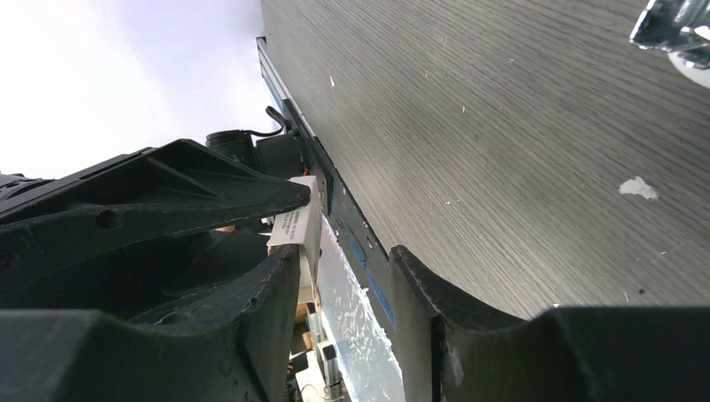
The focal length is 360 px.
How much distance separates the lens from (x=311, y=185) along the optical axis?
179mm

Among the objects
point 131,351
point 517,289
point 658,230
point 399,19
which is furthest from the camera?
point 399,19

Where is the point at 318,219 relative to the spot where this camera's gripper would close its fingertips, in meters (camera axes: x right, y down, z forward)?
(-0.012, -0.011, 0.019)

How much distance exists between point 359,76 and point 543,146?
6.96 inches

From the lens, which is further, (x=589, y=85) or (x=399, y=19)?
(x=399, y=19)

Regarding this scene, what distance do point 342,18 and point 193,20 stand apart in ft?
1.51

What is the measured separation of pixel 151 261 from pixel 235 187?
6.1cm

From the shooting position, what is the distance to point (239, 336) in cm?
6.6

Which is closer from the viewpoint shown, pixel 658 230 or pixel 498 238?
pixel 658 230

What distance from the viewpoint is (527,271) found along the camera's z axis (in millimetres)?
159

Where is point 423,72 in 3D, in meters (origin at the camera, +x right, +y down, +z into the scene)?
(0.039, -0.071, 0.194)

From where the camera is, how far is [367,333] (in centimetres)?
46.6

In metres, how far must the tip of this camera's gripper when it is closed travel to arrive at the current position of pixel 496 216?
0.07

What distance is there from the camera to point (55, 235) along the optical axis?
13.0 centimetres

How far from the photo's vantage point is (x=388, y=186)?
0.928 feet

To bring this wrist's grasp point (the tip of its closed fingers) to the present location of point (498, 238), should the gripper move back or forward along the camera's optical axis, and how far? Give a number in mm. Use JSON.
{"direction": "forward", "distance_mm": 22}

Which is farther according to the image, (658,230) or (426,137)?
(426,137)

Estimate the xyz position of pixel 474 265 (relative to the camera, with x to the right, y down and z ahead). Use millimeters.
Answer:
(68, 33, 198)

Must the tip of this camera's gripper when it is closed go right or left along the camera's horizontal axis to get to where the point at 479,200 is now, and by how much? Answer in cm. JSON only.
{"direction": "right", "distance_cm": 6.6}

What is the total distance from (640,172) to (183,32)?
0.70 m

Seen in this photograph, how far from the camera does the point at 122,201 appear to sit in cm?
16.2

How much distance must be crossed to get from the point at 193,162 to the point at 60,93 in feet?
2.01

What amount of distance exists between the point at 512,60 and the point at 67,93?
29.03 inches

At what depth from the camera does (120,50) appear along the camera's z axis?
1.970ft

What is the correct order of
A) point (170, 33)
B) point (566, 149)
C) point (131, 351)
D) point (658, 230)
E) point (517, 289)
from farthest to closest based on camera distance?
point (170, 33) → point (517, 289) → point (566, 149) → point (658, 230) → point (131, 351)

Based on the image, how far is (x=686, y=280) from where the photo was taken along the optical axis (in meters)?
0.10

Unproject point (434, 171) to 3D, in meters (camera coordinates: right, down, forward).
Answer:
(0.049, -0.020, 0.211)
